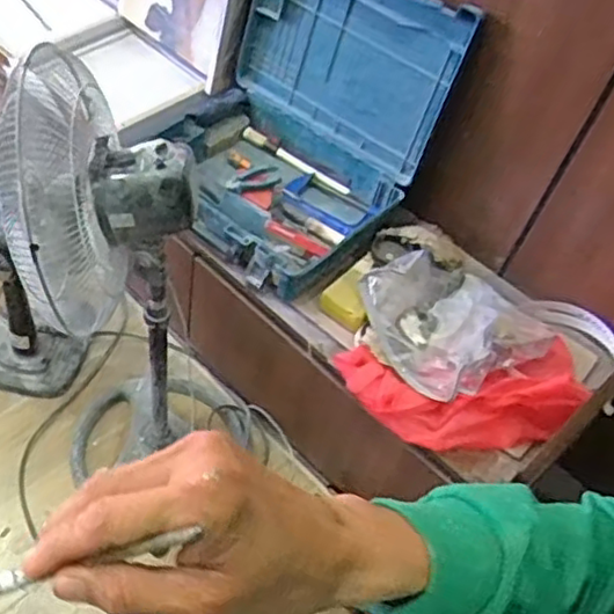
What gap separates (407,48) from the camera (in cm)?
152.5

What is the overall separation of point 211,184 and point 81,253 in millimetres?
618

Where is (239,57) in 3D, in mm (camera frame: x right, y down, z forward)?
(-167, -564, 1748)

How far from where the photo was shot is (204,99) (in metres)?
1.753

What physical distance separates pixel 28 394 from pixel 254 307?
635 millimetres

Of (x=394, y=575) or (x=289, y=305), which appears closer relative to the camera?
(x=394, y=575)

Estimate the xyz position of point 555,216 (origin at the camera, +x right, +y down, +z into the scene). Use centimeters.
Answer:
(45.3, -16.2, 152.7)

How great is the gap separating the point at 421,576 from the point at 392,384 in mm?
1036

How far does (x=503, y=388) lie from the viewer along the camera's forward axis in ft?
4.596

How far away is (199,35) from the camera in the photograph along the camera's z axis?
183.5cm

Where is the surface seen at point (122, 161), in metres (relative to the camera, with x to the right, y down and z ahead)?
(-0.274, -0.212, 1.074)

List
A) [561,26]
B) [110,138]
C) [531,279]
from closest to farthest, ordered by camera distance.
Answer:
[110,138] → [561,26] → [531,279]

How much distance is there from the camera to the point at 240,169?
1701mm

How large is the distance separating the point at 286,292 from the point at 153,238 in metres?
0.400

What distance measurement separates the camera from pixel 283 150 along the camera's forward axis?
174.2 centimetres

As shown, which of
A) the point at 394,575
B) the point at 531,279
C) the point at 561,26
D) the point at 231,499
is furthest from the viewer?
the point at 531,279

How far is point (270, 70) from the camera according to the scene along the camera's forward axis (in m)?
1.727

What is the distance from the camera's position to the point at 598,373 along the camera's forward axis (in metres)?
1.521

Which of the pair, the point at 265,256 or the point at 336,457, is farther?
the point at 336,457

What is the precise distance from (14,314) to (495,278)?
40.89 inches

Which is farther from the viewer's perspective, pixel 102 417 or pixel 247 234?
pixel 102 417

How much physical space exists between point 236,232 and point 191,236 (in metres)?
0.130

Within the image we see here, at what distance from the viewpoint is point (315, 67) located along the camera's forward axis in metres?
1.663
